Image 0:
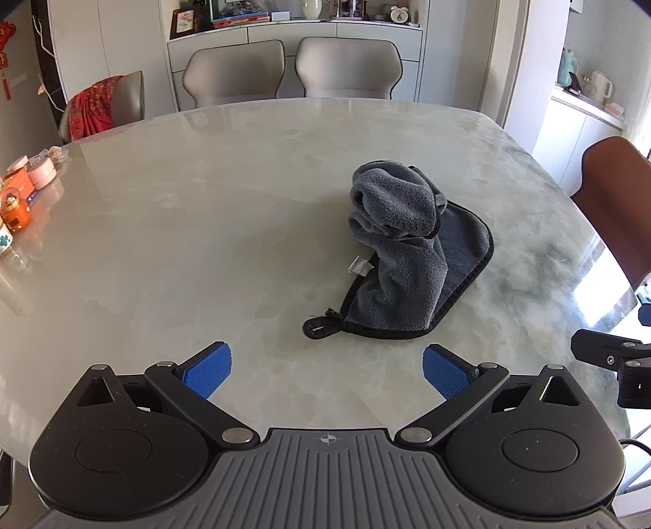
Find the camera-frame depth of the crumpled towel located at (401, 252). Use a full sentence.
The crumpled towel located at (401, 252) appears at a camera distance of 28.3cm.
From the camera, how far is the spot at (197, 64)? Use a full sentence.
The camera is separated from the spot at (197, 64) by 100.1cm.
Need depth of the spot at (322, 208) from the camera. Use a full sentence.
The distance from the camera to the spot at (322, 208) is 39.6cm.
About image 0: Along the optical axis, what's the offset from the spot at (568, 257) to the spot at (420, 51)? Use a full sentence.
The depth offset of the spot at (420, 51) relative to the spot at (568, 257) is 81.3cm.
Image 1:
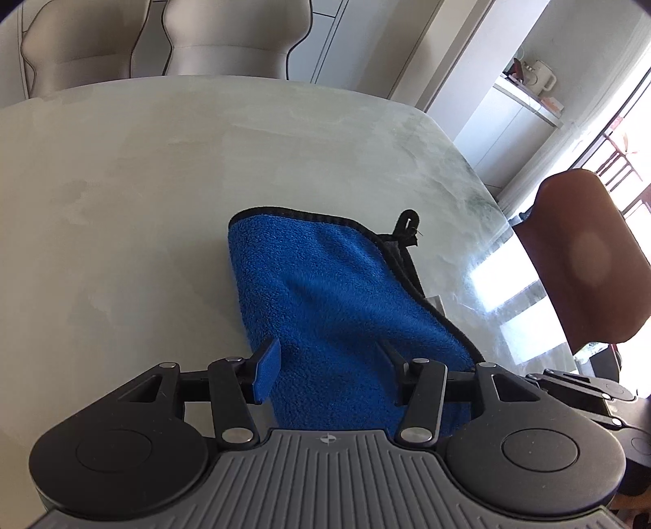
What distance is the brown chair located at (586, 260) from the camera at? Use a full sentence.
The brown chair located at (586, 260) is at a depth of 56.2cm.
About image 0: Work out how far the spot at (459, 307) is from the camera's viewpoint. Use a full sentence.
The distance between the camera and the spot at (459, 307) comes out to 29.5cm.
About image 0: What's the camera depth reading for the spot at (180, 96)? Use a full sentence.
The camera is separated from the spot at (180, 96) by 127.1cm.
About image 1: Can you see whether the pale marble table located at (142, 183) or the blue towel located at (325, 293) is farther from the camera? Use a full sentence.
Out of the pale marble table located at (142, 183) and the blue towel located at (325, 293), the one further from the camera is the pale marble table.
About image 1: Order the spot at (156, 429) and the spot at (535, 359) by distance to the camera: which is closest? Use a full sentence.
For the spot at (156, 429) versus the spot at (535, 359), closer to the camera is the spot at (156, 429).
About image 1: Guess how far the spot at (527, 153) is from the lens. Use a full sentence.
The estimated depth of the spot at (527, 153) from the camera is 166.9cm.
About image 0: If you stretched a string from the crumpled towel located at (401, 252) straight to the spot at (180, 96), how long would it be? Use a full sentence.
The crumpled towel located at (401, 252) and the spot at (180, 96) are 159.8cm apart.
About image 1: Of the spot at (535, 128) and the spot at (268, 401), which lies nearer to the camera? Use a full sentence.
Comparing the spot at (535, 128) and the spot at (268, 401), the smaller distance from the camera belongs to the spot at (268, 401).
